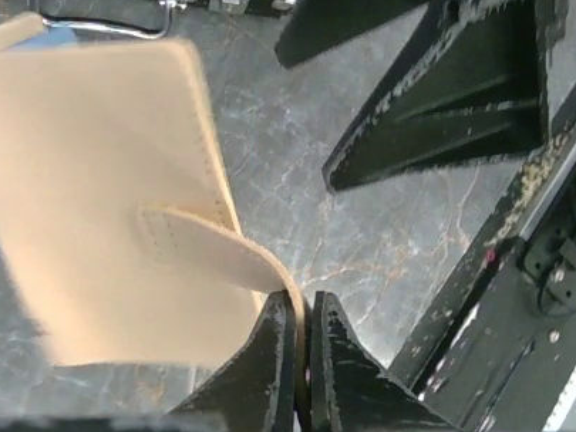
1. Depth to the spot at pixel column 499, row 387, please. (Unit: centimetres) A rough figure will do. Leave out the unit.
51
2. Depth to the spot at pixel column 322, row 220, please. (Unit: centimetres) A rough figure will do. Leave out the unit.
49
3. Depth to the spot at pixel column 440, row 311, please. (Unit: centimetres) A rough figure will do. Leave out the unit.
51
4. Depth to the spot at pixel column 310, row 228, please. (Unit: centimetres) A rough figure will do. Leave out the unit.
49
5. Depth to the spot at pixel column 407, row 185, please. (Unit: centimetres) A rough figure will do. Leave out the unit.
52
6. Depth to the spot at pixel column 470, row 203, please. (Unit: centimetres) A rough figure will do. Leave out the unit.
54
